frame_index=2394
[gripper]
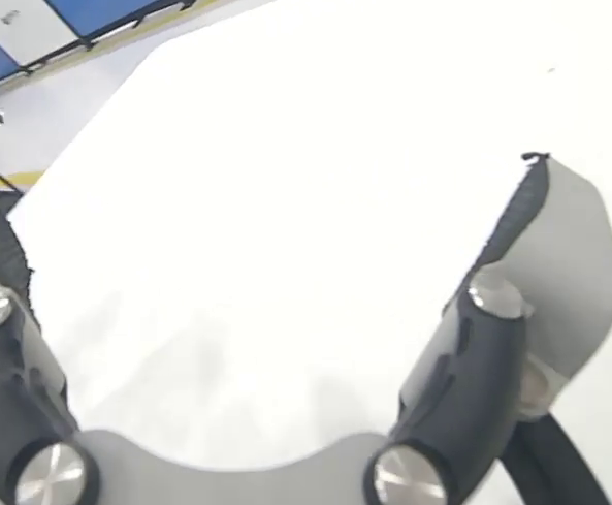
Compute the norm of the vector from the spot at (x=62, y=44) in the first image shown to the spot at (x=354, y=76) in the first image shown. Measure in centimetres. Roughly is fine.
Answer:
Roughly 426 centimetres.
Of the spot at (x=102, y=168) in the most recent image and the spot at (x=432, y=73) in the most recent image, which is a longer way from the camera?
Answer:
The spot at (x=102, y=168) in the most recent image.
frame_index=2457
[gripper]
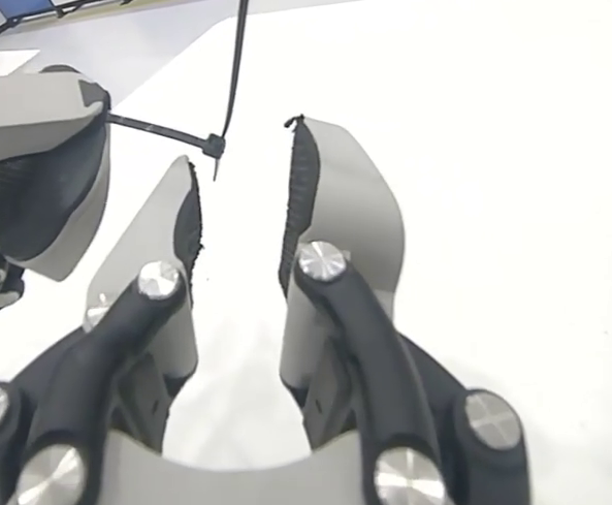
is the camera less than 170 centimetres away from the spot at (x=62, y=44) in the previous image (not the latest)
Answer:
No.
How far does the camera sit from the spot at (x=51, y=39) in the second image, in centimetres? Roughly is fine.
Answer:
Roughly 340 centimetres.
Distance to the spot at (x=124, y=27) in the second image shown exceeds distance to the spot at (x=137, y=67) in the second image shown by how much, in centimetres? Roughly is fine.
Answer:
Roughly 57 centimetres.
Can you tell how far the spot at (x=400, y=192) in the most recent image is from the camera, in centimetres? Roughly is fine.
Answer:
Roughly 30 centimetres.
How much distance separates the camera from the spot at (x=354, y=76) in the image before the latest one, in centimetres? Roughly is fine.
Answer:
Roughly 34 centimetres.
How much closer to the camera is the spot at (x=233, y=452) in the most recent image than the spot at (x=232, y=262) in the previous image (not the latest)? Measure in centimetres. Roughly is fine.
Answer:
6 centimetres.
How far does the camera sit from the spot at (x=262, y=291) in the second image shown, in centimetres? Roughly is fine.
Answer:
Roughly 29 centimetres.
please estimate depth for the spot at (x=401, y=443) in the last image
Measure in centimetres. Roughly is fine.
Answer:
Roughly 7 centimetres.
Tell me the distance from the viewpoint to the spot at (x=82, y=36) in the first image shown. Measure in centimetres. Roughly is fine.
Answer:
Roughly 346 centimetres.
